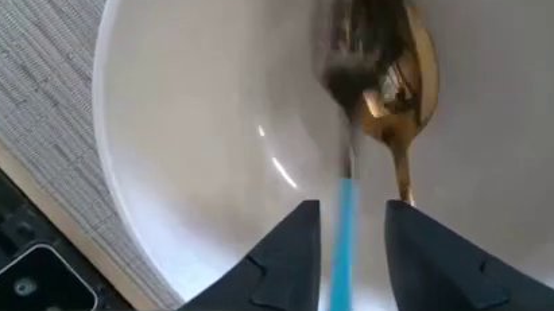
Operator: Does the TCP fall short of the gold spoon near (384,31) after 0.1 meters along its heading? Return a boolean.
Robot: false
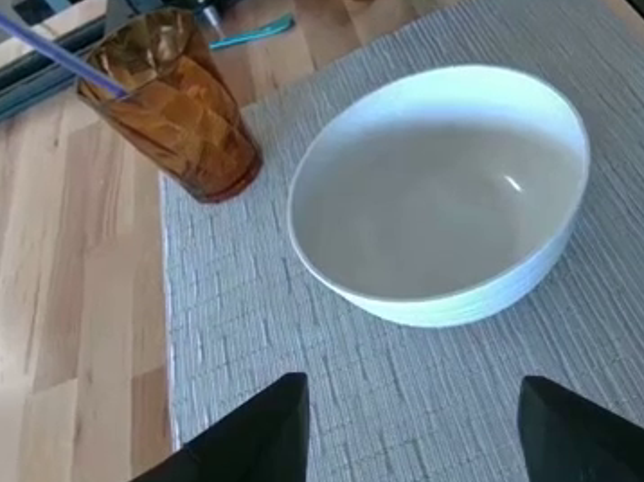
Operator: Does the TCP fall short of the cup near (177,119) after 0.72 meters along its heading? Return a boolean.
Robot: false
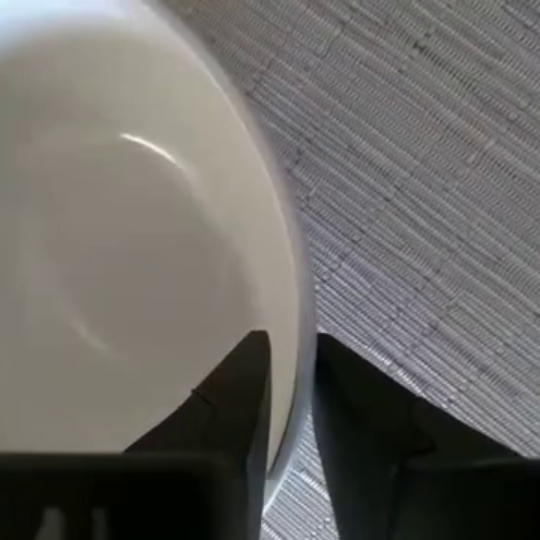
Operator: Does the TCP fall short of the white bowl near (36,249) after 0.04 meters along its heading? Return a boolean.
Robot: true
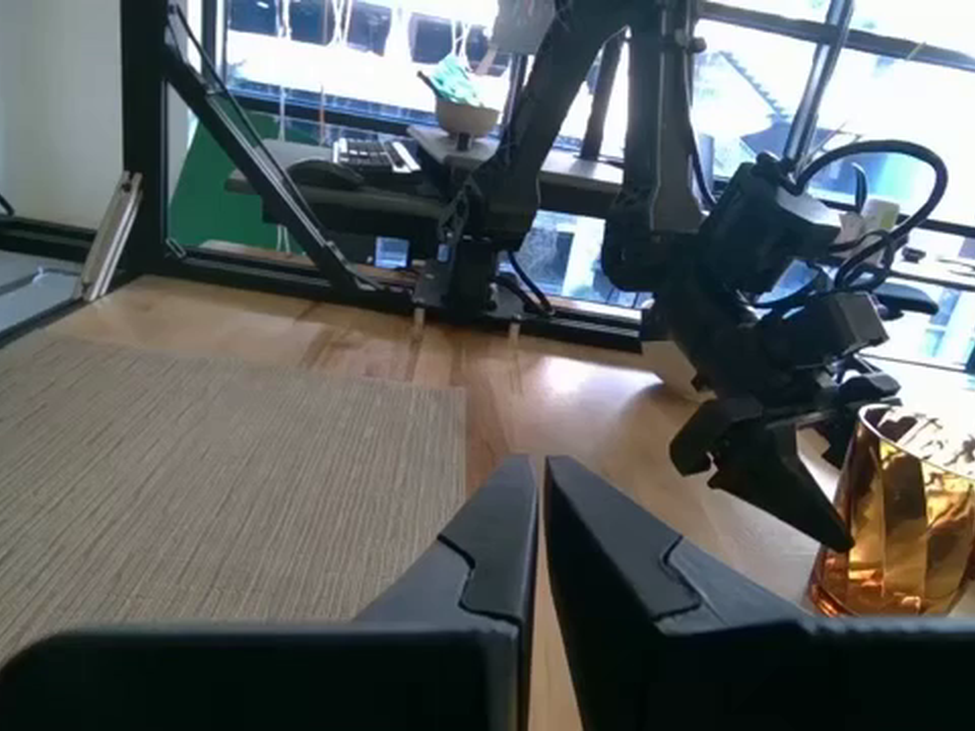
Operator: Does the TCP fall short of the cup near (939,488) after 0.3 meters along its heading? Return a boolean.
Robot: false
